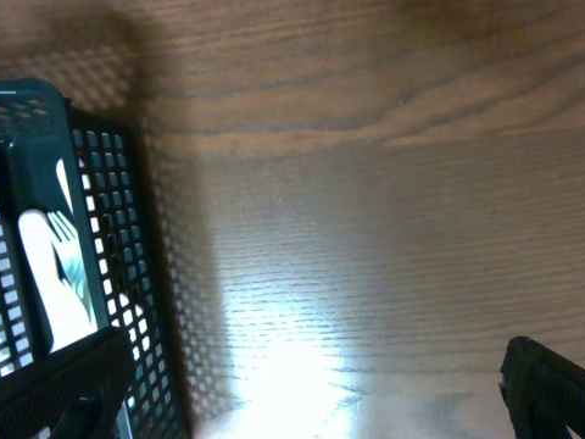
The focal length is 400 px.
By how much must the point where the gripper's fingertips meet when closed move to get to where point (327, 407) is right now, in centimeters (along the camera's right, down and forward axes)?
(2.1, 10.8, 20.3)

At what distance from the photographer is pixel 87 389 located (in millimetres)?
82

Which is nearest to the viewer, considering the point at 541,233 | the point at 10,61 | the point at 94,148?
the point at 94,148

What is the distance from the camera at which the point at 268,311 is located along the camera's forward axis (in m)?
0.29

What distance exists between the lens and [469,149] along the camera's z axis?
0.831 ft

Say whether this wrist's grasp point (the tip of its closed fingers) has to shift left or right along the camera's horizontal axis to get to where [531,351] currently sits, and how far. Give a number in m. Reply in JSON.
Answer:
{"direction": "right", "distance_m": 0.046}

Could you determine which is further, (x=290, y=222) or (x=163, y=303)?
(x=163, y=303)

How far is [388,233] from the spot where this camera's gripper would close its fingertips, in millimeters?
188

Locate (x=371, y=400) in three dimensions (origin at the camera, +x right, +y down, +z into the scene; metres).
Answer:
(0.059, 0.135, 0.291)

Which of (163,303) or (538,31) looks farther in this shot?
(163,303)

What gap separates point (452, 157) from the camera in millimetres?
256

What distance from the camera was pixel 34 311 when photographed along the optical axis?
0.31 metres

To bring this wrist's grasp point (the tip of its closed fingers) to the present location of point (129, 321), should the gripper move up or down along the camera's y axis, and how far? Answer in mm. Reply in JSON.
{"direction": "down", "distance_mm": 28}

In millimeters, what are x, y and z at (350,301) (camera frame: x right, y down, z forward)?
(42, 59, 282)

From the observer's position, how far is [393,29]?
250 millimetres

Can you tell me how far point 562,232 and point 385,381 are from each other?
16.0 centimetres

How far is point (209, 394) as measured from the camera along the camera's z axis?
0.31 meters

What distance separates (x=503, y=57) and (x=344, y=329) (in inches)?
8.32

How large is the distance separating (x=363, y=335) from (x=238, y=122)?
0.18m

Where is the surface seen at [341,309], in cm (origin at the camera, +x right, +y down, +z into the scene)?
(3.6, 6.5, 28.4)

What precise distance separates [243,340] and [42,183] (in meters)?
0.19

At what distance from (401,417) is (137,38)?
1.091 ft

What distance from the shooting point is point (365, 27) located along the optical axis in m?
0.25

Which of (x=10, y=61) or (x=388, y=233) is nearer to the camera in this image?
(x=388, y=233)

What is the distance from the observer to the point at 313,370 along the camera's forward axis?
0.967 feet

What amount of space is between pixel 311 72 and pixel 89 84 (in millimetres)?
160

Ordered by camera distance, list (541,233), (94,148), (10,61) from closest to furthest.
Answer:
(94,148) → (541,233) → (10,61)
